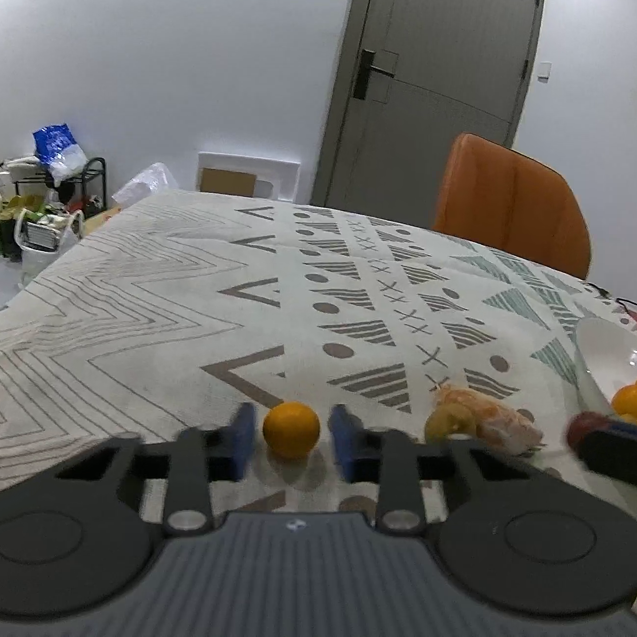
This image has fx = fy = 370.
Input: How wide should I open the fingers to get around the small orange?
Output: Approx. 0.025 meters.
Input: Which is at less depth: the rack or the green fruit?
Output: The green fruit.
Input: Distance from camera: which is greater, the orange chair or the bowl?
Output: The orange chair.
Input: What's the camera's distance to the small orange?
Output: Approx. 0.150 meters.
